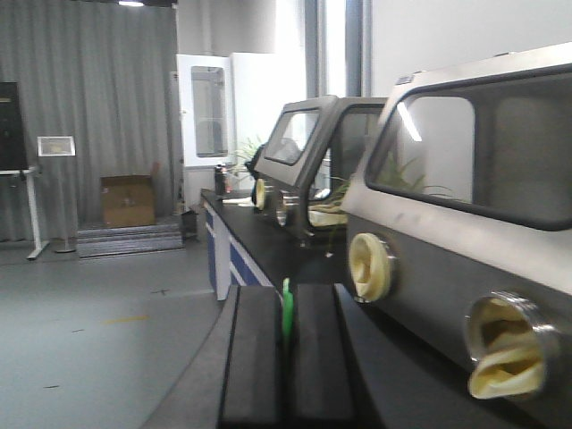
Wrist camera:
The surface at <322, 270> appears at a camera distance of 53.0 inches.
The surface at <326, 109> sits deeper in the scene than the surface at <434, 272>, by 31.7 inches.
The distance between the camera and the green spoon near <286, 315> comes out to 4.2 inches.
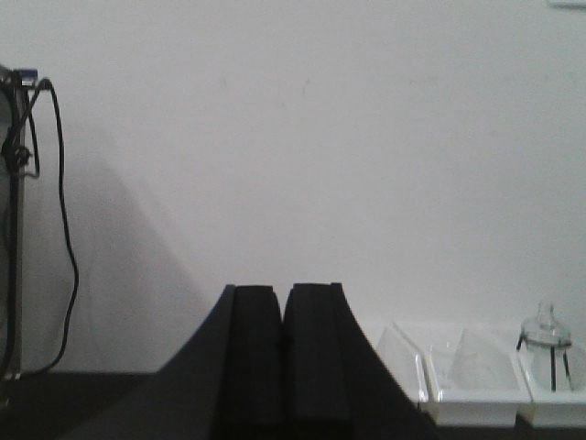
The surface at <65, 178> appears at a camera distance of 35.5 inches.
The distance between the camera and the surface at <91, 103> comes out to 35.6 inches.
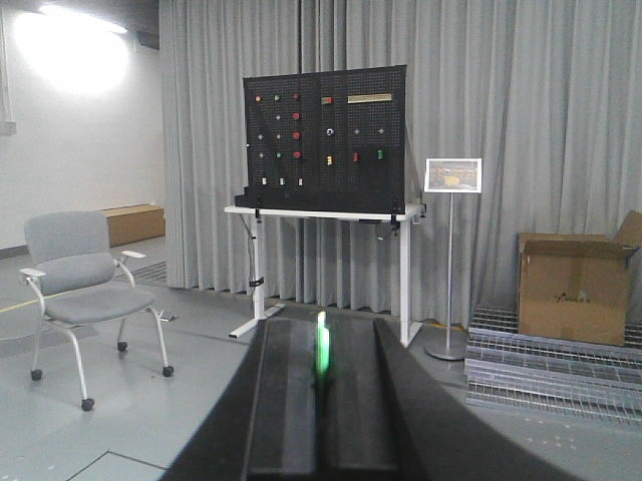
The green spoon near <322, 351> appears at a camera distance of 3.9 inches.
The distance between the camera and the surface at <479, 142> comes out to 119.9 inches.
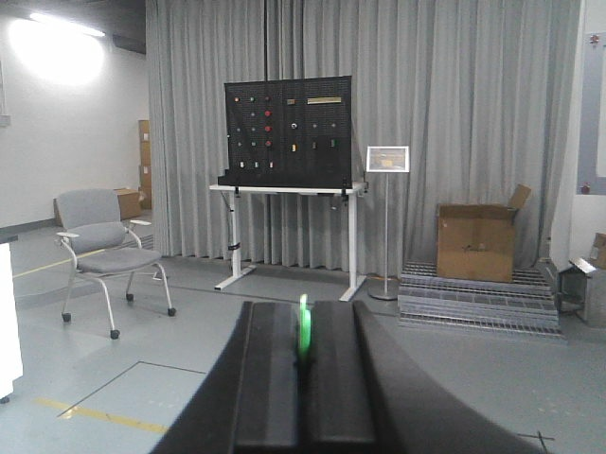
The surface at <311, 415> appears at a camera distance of 3.0 inches.
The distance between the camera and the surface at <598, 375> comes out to 89.6 inches.
